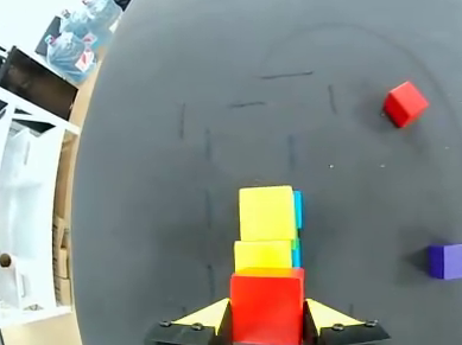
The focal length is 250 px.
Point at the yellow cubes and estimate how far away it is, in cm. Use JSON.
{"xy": [266, 216], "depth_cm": 13.9}
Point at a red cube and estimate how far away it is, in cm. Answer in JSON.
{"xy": [267, 305], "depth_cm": 9.8}
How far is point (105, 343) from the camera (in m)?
0.241
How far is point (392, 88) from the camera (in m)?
0.225
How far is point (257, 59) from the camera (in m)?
0.253
